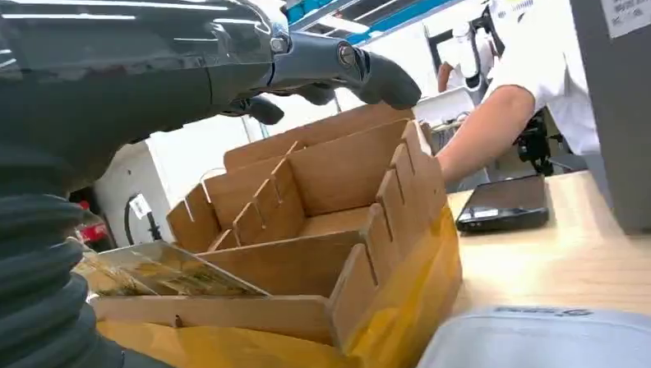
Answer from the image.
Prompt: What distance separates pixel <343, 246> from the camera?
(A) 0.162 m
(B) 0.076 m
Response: A

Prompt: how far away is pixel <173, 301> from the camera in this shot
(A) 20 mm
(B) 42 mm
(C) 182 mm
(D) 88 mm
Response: C

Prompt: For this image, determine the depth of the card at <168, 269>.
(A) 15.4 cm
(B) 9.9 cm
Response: A

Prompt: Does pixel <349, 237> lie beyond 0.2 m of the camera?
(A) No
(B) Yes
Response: A

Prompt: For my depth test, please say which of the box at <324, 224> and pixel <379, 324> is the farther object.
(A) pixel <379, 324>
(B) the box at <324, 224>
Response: B

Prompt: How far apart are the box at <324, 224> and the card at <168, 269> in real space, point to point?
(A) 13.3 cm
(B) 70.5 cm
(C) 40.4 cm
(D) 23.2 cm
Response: A

